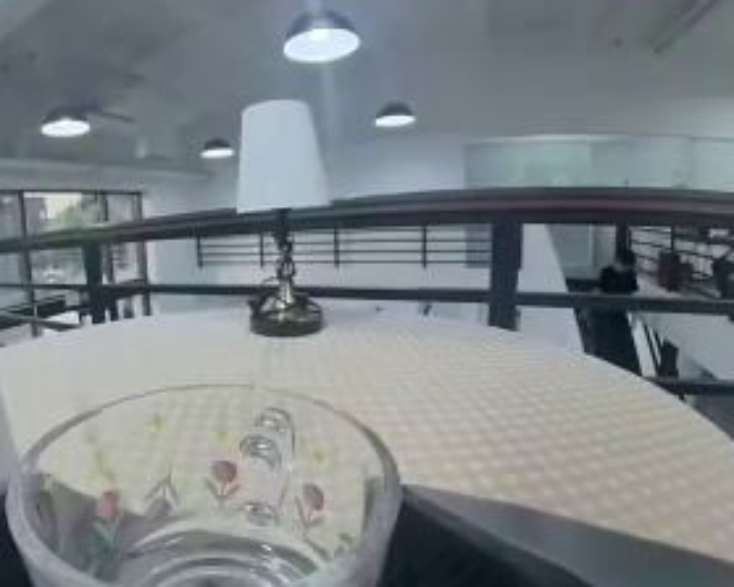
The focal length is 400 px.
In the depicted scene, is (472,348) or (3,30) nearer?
(472,348)

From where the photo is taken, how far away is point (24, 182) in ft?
11.63

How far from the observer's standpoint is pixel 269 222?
99.1 cm

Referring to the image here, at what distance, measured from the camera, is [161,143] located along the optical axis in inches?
165.63

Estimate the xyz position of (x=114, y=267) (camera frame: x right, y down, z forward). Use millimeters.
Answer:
(-4058, -458, 5535)

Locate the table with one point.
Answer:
(419, 393)

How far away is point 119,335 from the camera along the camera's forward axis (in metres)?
0.60

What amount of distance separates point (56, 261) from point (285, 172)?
5730 mm

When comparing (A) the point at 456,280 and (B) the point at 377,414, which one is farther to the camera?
(A) the point at 456,280

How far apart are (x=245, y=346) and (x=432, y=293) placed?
53.8cm

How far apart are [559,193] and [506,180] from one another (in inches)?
209.10

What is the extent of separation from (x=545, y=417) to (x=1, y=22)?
2.38 m

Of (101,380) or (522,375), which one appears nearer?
(101,380)

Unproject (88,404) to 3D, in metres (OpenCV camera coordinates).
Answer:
(-0.288, 0.123, 0.339)

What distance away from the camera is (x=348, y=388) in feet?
1.45

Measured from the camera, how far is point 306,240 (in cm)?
635.2

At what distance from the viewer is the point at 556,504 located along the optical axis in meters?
0.27

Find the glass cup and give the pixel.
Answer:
(201,551)

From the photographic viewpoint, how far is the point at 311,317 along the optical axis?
0.66 m
